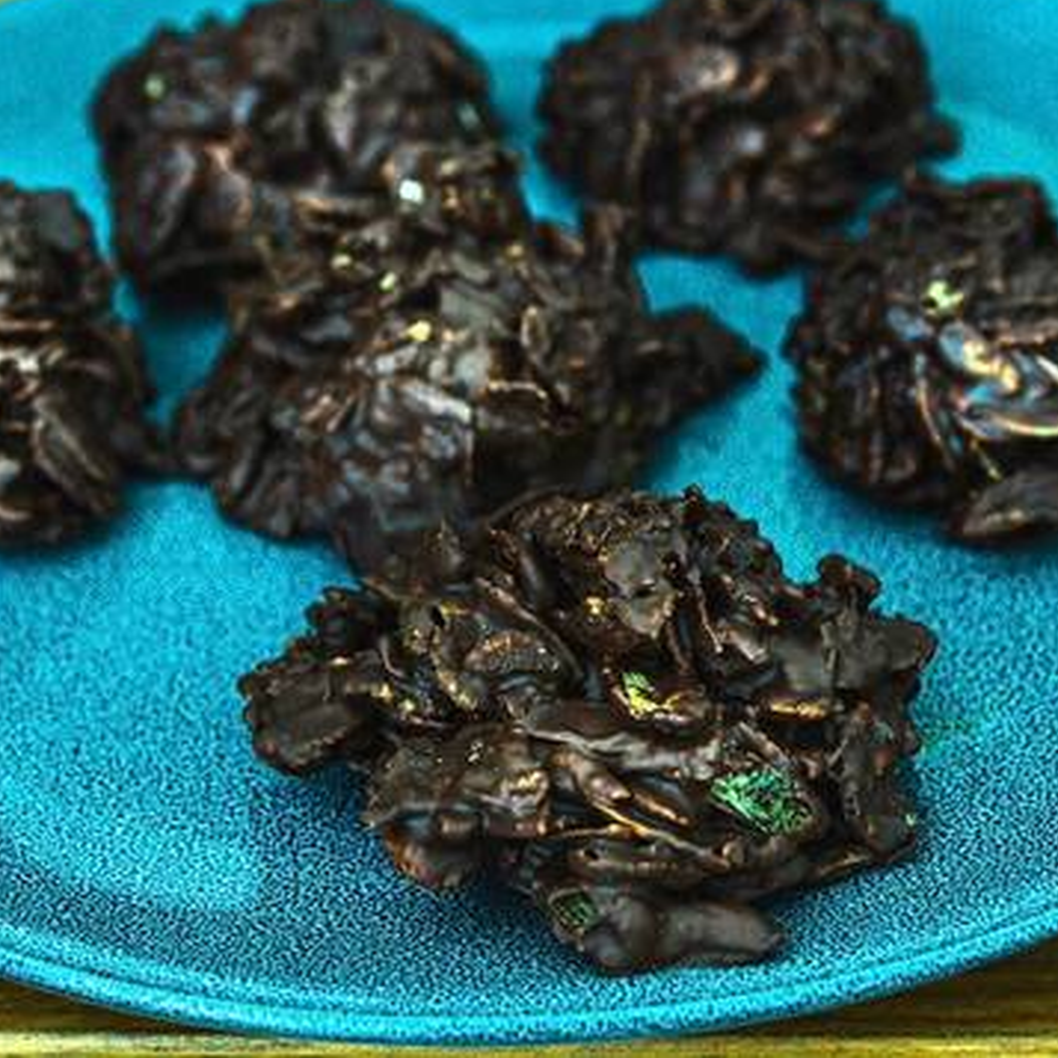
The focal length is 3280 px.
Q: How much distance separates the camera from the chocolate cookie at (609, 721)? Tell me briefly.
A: About 387 mm from the camera.
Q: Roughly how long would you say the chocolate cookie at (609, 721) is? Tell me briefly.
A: Maybe 80 mm.
